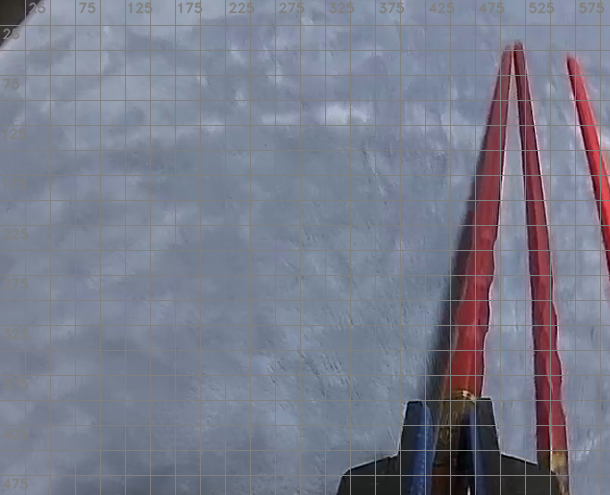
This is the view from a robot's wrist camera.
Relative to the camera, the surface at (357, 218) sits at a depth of 0.21 m.
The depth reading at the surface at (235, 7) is 0.28 m.
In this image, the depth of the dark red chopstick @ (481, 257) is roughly 0.19 m.
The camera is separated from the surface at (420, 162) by 0.22 m.
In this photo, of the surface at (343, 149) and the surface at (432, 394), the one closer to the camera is the surface at (432, 394).
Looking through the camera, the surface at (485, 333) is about 0.17 m away.
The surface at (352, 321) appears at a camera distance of 0.18 m.
